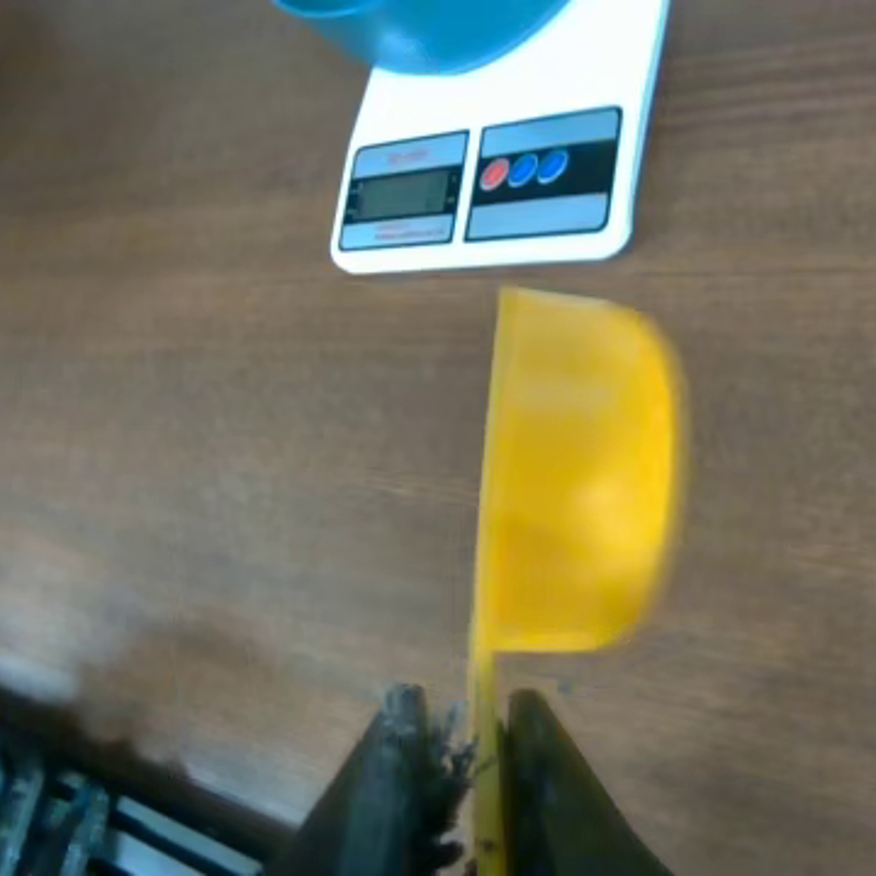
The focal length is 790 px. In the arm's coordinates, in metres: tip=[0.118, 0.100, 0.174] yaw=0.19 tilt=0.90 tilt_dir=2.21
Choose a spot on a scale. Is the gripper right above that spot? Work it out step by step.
Scale: at (492, 161)
Where the gripper would land: (759, 730)
Gap right in the picture ~ -0.084 m
Gap up in the picture ~ 0.237 m
Picture right, in the arm's axes = (cos(yaw), sin(yaw)) = (cos(0.19), sin(0.19)) = (0.982, 0.189)
Picture up, in the arm's axes = (-sin(yaw), cos(yaw)) = (-0.189, 0.982)
Move = gap right * picture right + gap up * picture up = -0.084 * (0.982, 0.189) + 0.237 * (-0.189, 0.982) = (-0.127, 0.217) m
New position = tip + move = (0.118, 0.100) + (-0.127, 0.217) = (-0.009, 0.317) m
Distance to move = sqrt((-0.127)**2 + 0.217**2) = 0.251 m
Lined up (within 0.02 m)? 0.251 >= 0.02, so no
